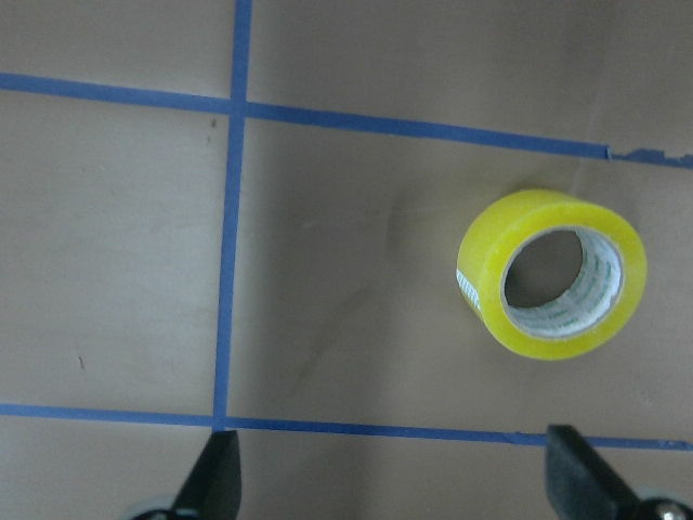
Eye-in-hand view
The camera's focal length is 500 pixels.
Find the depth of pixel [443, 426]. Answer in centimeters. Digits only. 41
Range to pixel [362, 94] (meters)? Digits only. 0.33
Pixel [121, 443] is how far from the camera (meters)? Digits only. 0.39
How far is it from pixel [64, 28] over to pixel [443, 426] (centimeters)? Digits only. 39
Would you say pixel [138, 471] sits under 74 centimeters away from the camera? Yes
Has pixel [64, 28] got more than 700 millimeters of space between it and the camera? No
